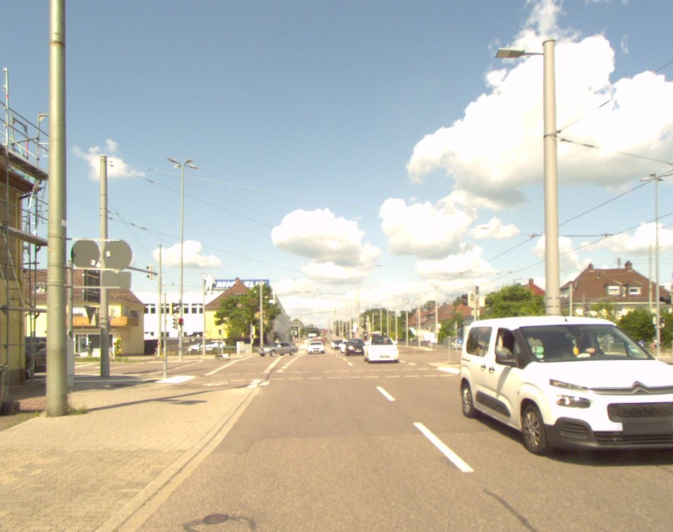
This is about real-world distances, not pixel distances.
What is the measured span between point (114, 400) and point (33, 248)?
575 cm

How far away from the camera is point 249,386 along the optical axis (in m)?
16.0

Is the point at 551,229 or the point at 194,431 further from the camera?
the point at 551,229

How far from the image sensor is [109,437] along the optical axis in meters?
7.64

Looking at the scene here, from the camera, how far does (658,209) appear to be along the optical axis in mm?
40500

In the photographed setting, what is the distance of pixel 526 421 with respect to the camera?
6.12m

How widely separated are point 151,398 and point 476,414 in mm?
8671

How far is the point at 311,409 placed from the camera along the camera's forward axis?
35.7ft

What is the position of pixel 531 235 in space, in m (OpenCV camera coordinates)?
(7.96, -1.12, 20.91)

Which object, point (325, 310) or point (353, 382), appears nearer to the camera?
point (353, 382)

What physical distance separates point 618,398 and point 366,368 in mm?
17736

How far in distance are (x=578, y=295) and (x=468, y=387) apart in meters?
63.1

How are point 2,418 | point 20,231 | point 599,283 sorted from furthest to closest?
point 599,283 > point 20,231 > point 2,418

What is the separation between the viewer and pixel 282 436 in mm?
7935

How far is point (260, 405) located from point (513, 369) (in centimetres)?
674

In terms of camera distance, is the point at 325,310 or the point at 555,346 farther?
the point at 325,310

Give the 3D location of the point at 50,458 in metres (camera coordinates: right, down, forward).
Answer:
(-3.88, 2.60, 6.30)

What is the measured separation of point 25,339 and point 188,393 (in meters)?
5.40

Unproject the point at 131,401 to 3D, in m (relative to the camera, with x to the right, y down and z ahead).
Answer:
(-5.18, 3.42, 12.01)

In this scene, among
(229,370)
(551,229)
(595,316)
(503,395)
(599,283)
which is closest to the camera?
(503,395)

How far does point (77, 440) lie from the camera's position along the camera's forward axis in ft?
24.1

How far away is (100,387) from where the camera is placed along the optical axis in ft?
51.9

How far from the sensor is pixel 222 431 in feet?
27.5
